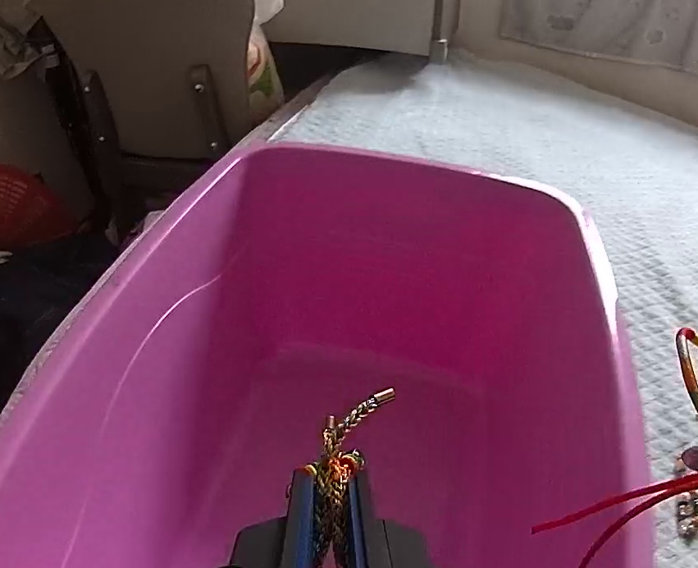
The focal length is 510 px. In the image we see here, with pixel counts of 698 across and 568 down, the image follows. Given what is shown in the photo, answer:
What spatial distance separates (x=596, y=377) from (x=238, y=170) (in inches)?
10.01

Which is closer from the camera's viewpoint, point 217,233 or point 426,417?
point 217,233

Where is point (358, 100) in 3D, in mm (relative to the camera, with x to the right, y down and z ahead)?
(19, -345, 900)

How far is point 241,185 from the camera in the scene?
0.34 metres

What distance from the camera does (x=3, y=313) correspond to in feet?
1.93

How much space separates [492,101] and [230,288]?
84.1 cm

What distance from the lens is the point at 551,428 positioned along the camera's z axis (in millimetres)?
253

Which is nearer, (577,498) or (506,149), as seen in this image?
(577,498)

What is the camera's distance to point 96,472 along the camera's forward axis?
0.685ft

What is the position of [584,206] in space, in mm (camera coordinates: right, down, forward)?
(345, -123, 681)

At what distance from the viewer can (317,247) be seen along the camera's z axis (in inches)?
15.08

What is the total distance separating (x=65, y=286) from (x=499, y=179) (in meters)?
0.65

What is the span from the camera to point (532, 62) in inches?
49.58

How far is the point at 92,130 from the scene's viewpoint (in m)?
0.98

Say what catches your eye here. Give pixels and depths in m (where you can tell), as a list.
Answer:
- braided multicolour bracelet (338, 460)
- pink plastic tub (183, 434): 0.297 m
- chair (159, 48): 0.776 m

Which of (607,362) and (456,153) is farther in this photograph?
(456,153)

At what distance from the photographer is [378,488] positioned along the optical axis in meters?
0.34

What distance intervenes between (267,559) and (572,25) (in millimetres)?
1462
